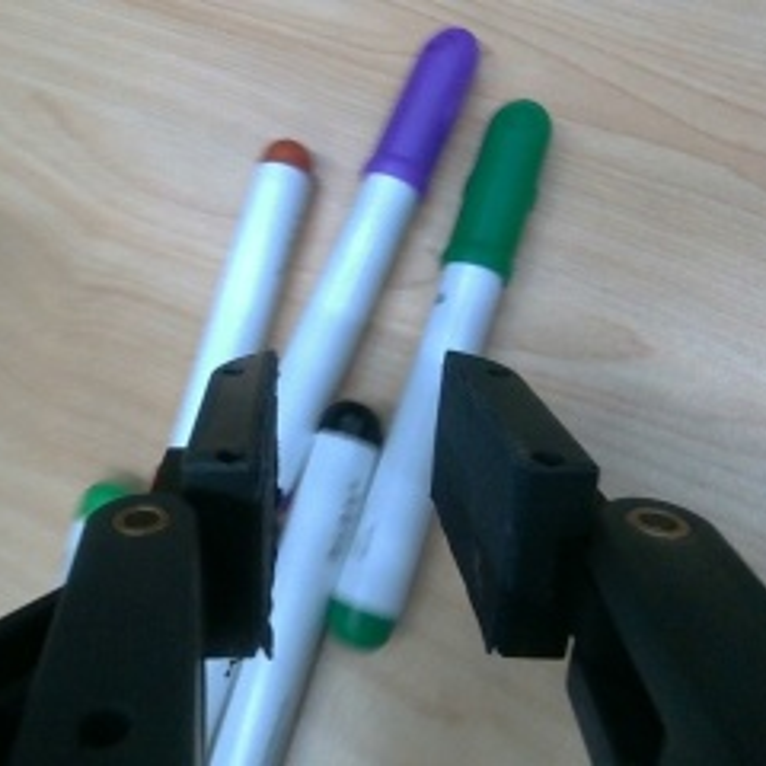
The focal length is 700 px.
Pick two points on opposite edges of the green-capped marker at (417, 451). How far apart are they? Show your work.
Actual size ≈ 13.4 cm
Opposite edges: (354, 646), (530, 103)
Size in pixels = √((530 − 354)² + (646 − 103)²) = 571 px
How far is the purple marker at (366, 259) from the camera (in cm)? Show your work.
Actual size ≈ 1.3 cm
Opposite edges: (337, 247), (387, 268)
Size in pixels = √((387 − 337)² + (268 − 247)²) = 54 px
Distance from the camera = focal length × actual size / size in pixels = 700 × 1.3 / 54 = 16.9 cm
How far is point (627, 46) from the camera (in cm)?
18.1
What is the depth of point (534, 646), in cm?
7.7
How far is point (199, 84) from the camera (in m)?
0.206
